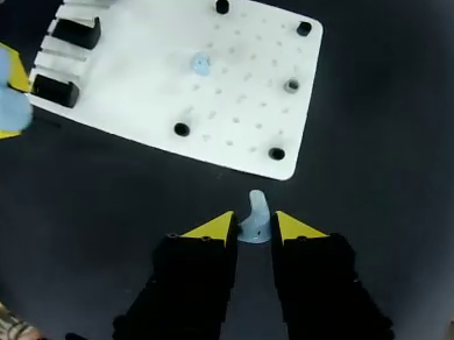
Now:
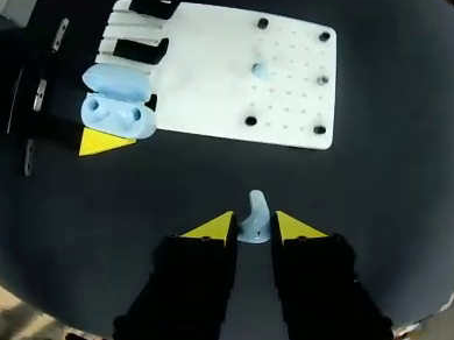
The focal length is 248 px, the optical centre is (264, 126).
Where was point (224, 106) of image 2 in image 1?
[153, 107]
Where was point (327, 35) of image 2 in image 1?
[308, 27]
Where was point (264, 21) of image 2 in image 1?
[224, 3]
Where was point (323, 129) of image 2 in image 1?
[281, 153]
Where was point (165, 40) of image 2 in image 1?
[97, 19]
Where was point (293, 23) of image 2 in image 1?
[267, 10]
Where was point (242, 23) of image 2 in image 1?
[199, 6]
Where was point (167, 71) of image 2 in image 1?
[101, 58]
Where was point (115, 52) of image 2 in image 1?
[55, 34]
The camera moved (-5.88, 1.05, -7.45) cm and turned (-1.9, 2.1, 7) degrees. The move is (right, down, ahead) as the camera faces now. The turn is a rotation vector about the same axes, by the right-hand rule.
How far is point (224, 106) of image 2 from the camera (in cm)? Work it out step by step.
In image 1: (153, 107)
Lens distortion: too large to triangulate
Depth ≈ 26.8 cm
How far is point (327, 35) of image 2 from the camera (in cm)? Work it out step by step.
In image 1: (308, 27)
Lens distortion: too large to triangulate
Depth ≈ 29.2 cm
